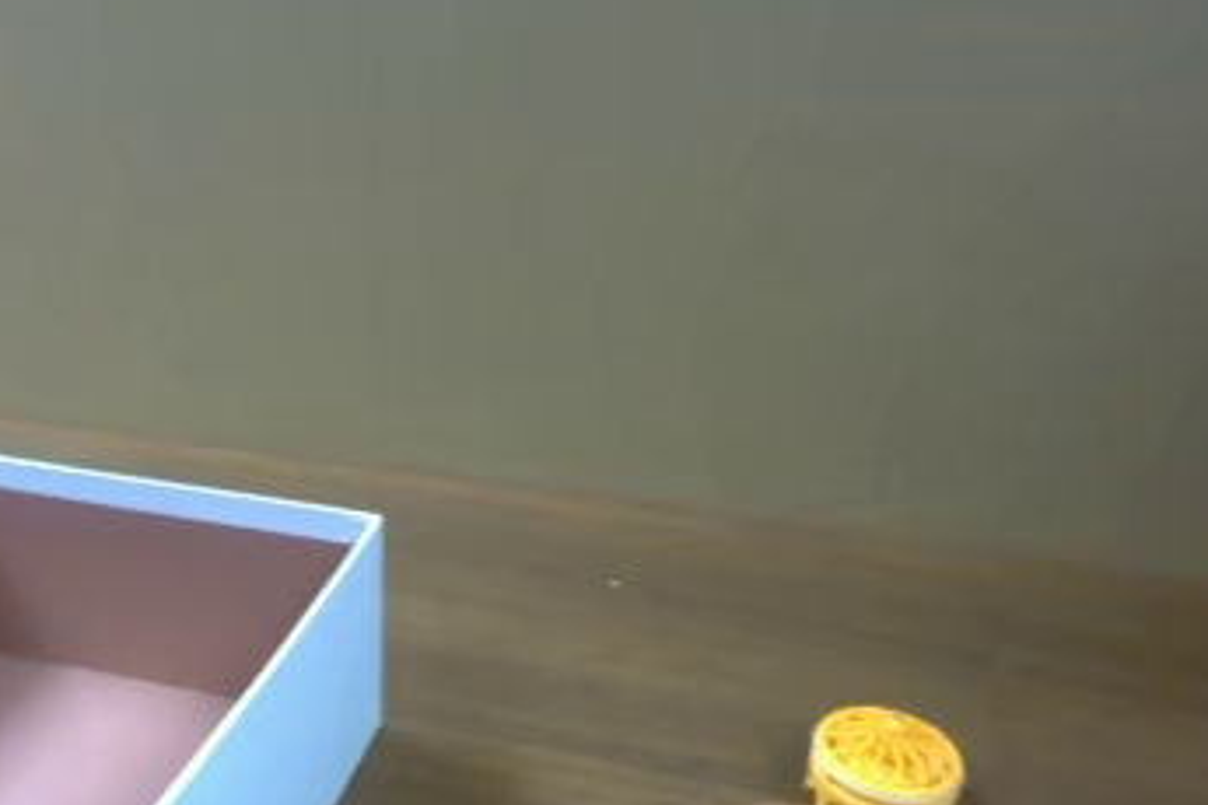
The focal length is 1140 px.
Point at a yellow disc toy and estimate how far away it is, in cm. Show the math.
Pixel: (880, 757)
Edge pixels: (812, 764), (960, 786)
Size in pixels = sqrt((960 - 812)**2 + (786 - 764)**2) = 150 px
Physical size ~ 4.8 cm
Depth = focal length * physical size / size in pixels = 1140 * 4.8 / 150 = 36.5 cm
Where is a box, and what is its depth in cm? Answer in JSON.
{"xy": [1, 691], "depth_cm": 45.0}
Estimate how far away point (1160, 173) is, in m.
0.51
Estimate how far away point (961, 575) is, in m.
0.57
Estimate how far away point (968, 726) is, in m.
0.45
